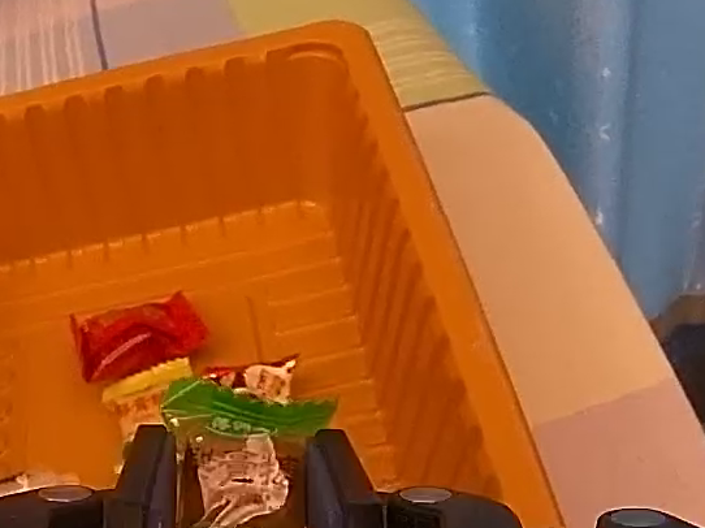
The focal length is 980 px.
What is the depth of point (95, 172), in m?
0.390
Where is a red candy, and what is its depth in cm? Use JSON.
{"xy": [137, 338], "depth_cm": 33.9}
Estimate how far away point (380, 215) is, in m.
0.316
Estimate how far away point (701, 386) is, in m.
1.134
